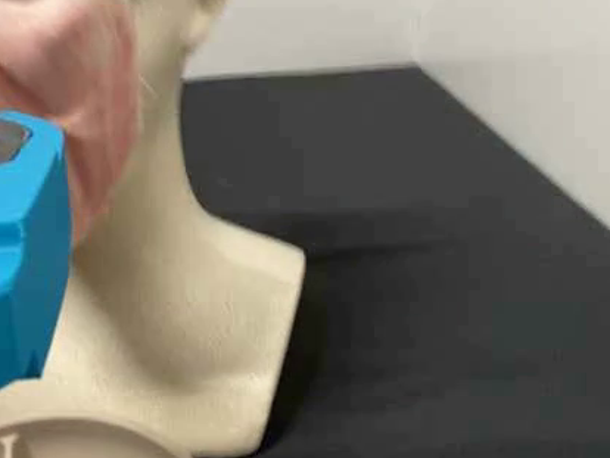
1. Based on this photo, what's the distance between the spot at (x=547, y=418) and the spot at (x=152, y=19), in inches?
Close to 11.1 inches.
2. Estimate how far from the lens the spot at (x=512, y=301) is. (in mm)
Maybe 436 millimetres.
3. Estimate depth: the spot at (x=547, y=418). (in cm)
Close to 34.7 centimetres.
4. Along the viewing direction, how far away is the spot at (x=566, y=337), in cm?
About 40.2 centimetres.
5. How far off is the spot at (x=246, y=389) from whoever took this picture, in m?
The spot at (x=246, y=389) sits about 0.327 metres away.
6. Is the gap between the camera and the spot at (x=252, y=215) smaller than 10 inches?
Nope.
